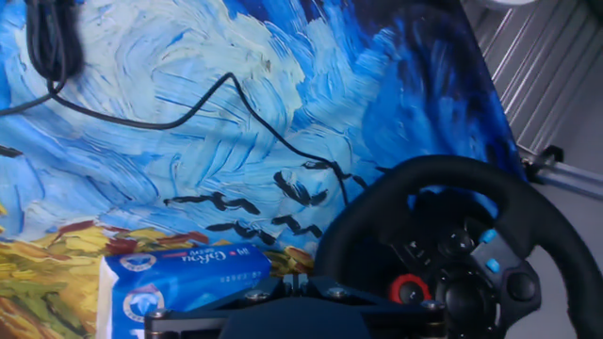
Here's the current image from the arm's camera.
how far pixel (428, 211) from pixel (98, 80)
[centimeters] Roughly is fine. 34 centimeters
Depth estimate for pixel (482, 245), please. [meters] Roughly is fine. 0.38 meters
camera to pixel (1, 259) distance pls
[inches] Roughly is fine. 12 inches
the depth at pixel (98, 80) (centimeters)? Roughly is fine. 30 centimeters
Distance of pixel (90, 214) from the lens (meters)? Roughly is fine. 0.33 meters
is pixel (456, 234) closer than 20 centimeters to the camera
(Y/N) N
